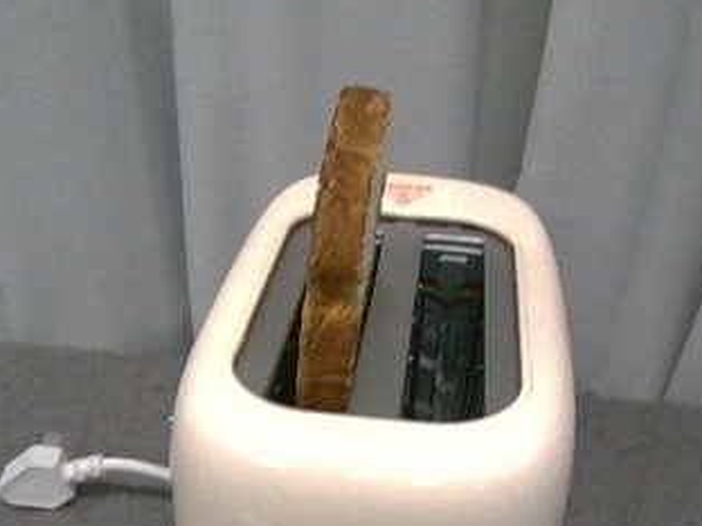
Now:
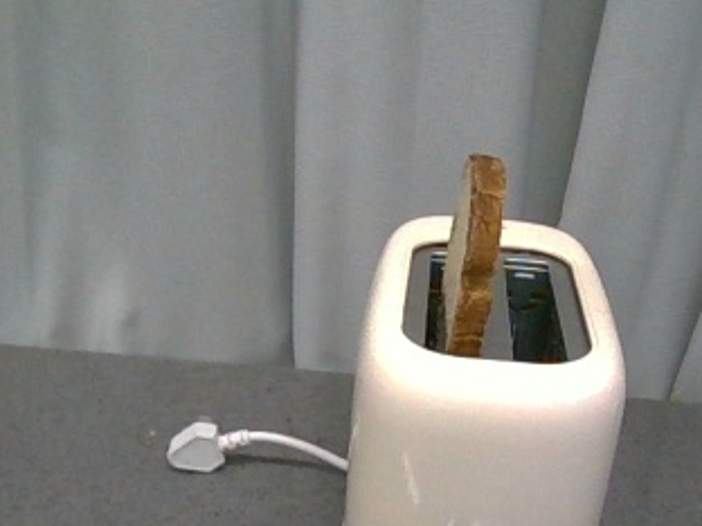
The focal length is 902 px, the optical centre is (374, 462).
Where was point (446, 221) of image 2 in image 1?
hidden
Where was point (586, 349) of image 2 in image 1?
[514, 391]
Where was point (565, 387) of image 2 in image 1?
[476, 455]
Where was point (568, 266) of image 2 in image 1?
[511, 248]
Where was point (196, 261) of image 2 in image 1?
[64, 226]
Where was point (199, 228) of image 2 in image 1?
[62, 183]
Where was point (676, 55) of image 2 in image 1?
out of view
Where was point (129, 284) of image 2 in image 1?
out of view
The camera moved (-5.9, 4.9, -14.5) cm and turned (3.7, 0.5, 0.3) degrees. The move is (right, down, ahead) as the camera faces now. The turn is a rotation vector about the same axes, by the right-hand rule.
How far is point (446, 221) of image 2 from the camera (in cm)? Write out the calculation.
In image 1: hidden, so can't triangulate
Depth ≈ 53.9 cm
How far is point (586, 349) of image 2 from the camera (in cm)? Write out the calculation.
In image 1: (514, 391)
Lens distortion: small
Corrected for the turn = (514, 391) rotated by (-3.7, -0.5, -0.3) degrees = (505, 449)
Parallax in y = 449 − 349 = 100 px
Pixels from centre = 449 − 462 = -13 px
Depth = (focal length × move down − pixels from centre × move ahead) / parallax = (902 × 4.9 − (-13) × (-14.5)) / 100 = (4419.8 − 188.5) / 100 = 4231.3 / 100 = 42.3 cm
